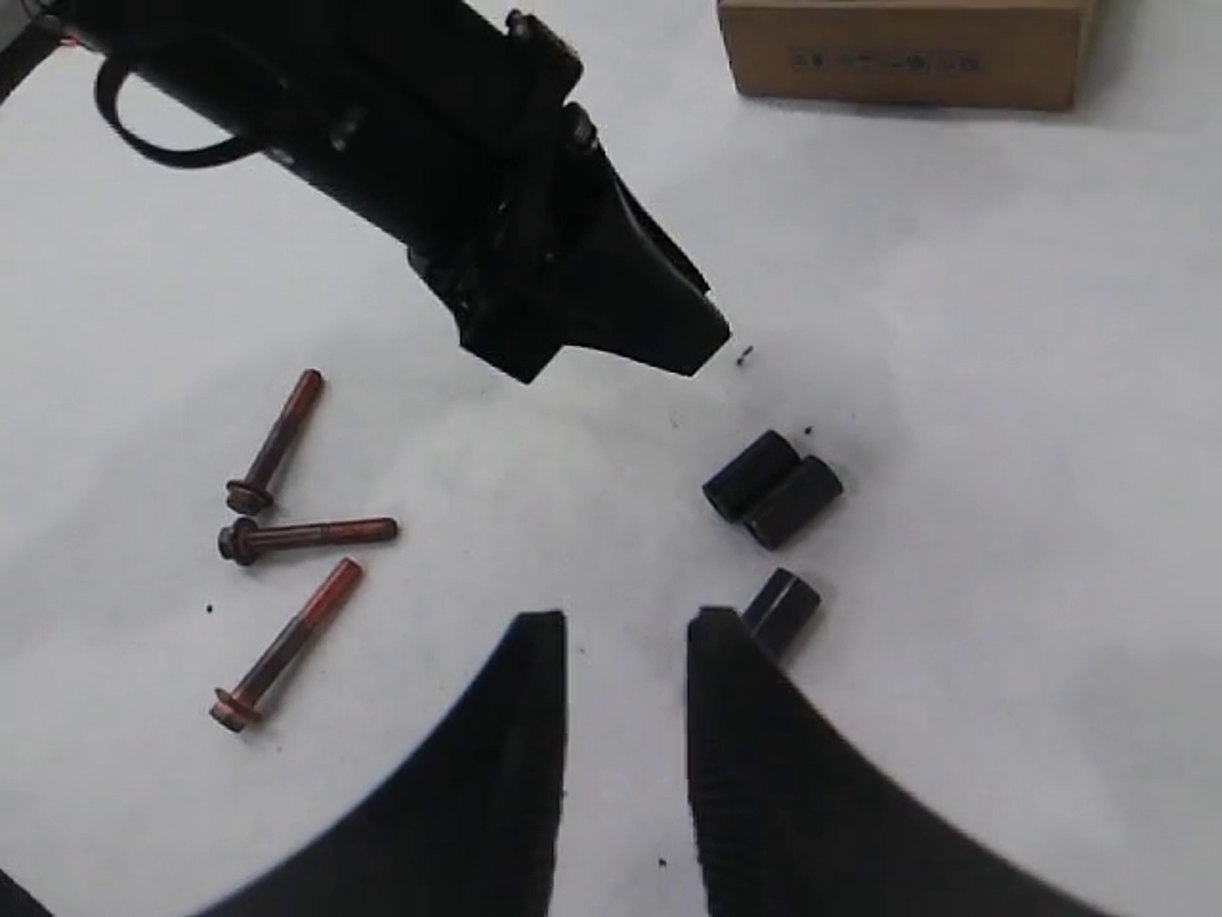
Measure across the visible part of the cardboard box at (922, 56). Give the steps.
Actual span ≈ 14.9 cm
Edge pixels: (728, 56), (1083, 56)
Apparent span = 1083 - 728 = 355 px
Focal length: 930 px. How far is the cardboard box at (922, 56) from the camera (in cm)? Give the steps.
Distance from the camera = focal length * actual span / apparent span = 930 * 14.9 / 355 = 39.0 cm
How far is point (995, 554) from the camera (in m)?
0.305
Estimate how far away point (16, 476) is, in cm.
46.7
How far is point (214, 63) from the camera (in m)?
0.207
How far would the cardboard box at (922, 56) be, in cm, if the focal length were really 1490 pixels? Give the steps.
Distance from the camera = focal length * actual span / apparent span = 1490 * 14.9 / 355 = 62.5 cm
